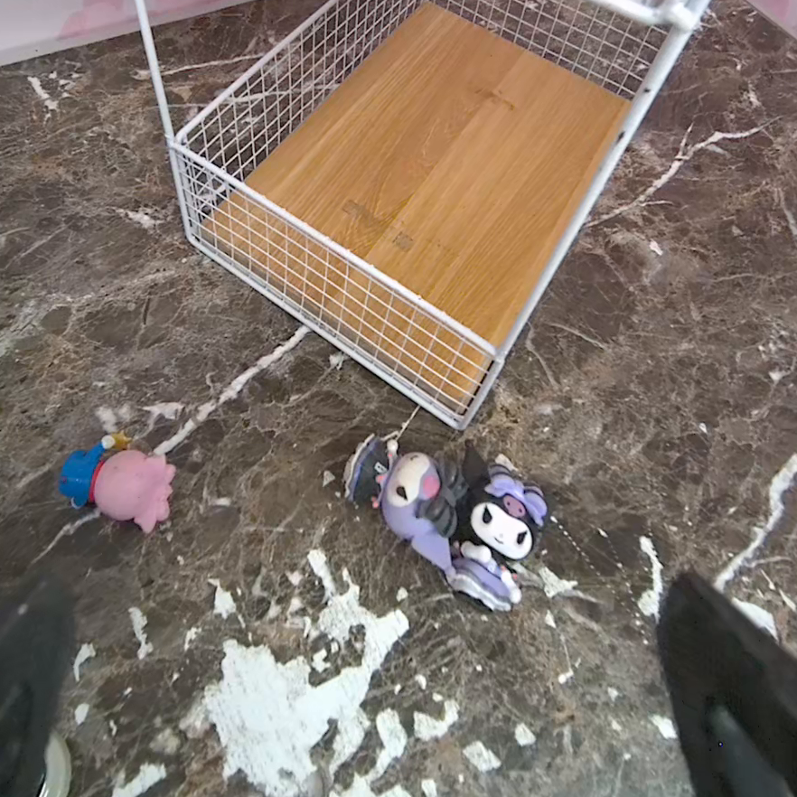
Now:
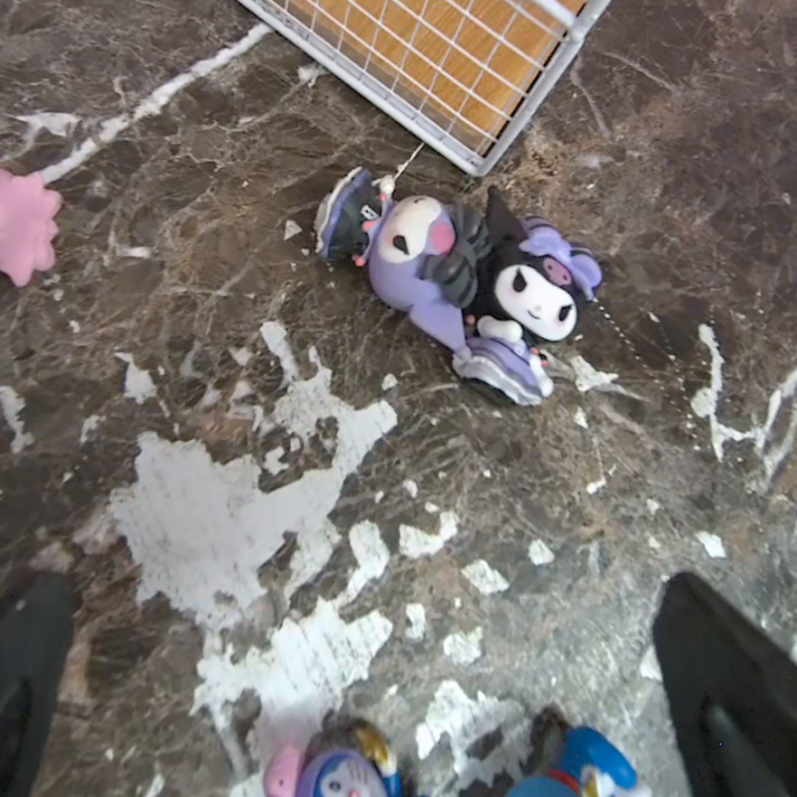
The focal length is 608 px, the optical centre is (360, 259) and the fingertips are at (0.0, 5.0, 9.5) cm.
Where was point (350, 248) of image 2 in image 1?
[368, 493]
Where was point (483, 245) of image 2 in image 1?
[460, 488]
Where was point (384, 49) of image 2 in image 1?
[385, 348]
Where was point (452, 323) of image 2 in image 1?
[441, 549]
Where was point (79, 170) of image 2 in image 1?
[183, 443]
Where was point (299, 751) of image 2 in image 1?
out of view
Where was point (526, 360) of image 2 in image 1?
[498, 575]
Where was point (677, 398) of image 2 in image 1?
[626, 600]
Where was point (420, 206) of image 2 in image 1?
[414, 463]
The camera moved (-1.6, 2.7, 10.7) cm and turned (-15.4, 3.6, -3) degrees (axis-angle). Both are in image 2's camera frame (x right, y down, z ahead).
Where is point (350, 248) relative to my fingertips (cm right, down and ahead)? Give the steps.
In image 1: (368, 493)
Lens distortion: small, but non-square pixels can throw off triangulation
Depth ≈ 20.6 cm
Right of the camera = (x - centre x) · depth / focal length = (350 - 360) · 20.6 / 608 = -0.3 cm
Down from the camera = (y - centre y) · depth / focal length = (248 - 259) · 20.6 / 608 = -0.4 cm
From the fingertips = (right, down, depth) - fingertips = (-0.3, -0.4, 20.6) - (0.0, 5.0, 9.5) = (-0.3, -5.4, 11.1) cm
Between the fingers? no
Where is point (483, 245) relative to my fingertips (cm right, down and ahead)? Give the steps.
In image 1: (460, 488)
Lens distortion: small
Without the rotation = (460, 488) rotated by (15.4, -3.6, 3) degrees = (409, 317)
Shift in x = 409 - 483 = -74 px
Pixels from centre = 409 - 360 = 49 px
Depth = (focal length · move right - pixels from centre · move ahead) / shift = (608 · (-1.6) - 49 · 10.7) / (-74) = (-972.8 - 524.3) / (-74) = -1497.1 / (-74) = 20.2 cm
Right of the camera = (x - centre x) · depth / focal length = (483 - 360) · 20.2 / 608 = 4.1 cm
Down from the camera = (y - centre y) · depth / focal length = (245 - 259) · 20.2 / 608 = -0.5 cm
From the fingertips = (right, down, depth) - fingertips = (4.1, -0.5, 20.2) - (0.0, 5.0, 9.5) = (4.1, -5.5, 10.7) cm
Between the fingers? no
